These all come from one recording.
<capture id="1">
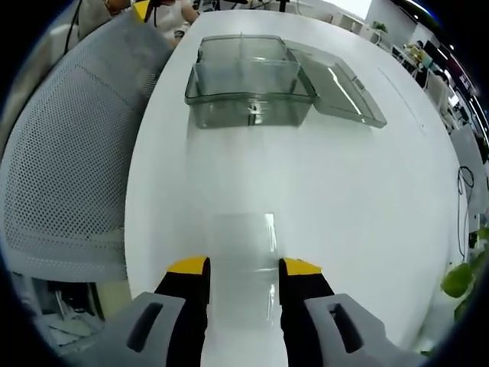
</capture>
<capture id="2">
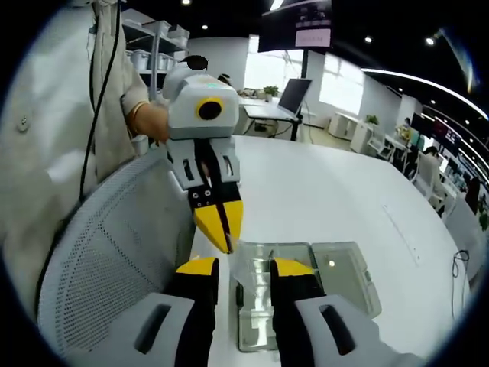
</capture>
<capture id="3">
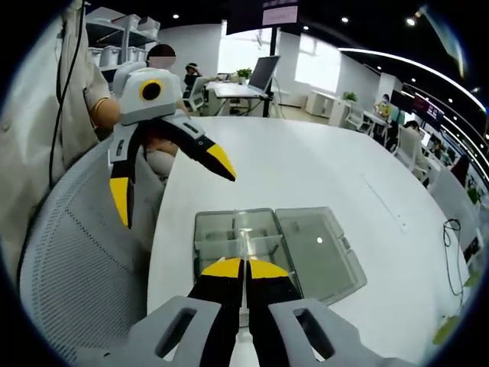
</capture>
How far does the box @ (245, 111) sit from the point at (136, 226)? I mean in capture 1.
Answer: 147 millimeters
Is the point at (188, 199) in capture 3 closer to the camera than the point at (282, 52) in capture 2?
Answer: yes
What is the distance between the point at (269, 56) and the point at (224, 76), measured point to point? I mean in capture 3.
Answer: 2754 millimeters
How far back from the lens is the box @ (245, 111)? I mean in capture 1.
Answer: 132 millimeters
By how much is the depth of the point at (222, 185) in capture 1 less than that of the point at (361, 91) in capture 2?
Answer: 3248 millimeters
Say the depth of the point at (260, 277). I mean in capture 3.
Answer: 82 millimeters
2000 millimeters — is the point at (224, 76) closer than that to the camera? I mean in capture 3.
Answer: no
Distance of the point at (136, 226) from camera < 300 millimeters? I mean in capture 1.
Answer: yes
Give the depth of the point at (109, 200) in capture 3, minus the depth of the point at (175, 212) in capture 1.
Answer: 58 millimeters
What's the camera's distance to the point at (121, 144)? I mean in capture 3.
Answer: 136 millimeters
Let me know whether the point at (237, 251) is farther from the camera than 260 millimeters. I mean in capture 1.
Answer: no
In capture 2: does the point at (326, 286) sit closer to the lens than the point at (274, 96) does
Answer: yes
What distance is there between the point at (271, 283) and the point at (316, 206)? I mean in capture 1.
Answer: 78 millimeters
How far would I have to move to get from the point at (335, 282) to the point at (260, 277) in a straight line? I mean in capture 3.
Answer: 167 millimeters
